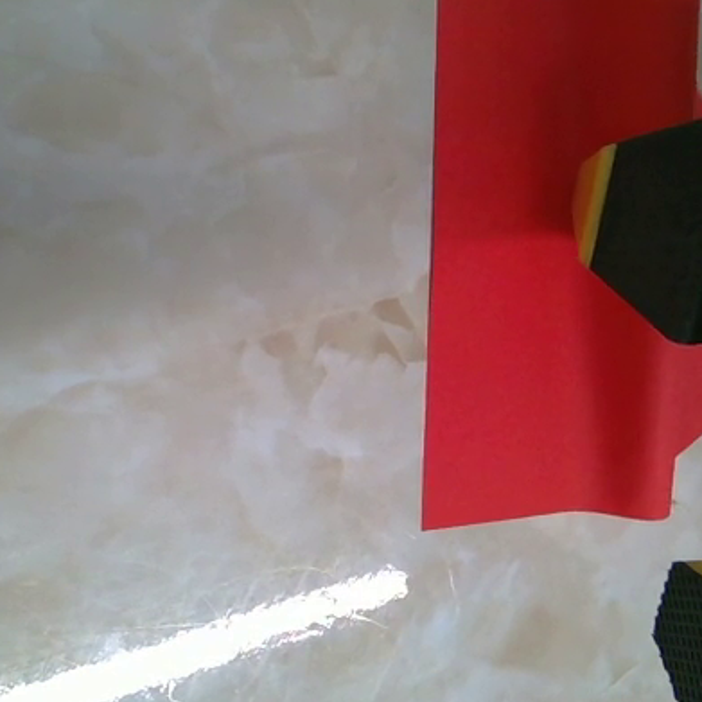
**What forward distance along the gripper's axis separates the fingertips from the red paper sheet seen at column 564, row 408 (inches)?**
Something like 5.4 in.

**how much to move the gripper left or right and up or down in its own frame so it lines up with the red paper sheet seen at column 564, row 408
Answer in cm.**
Move the gripper 8.6 cm right and 5.6 cm down.

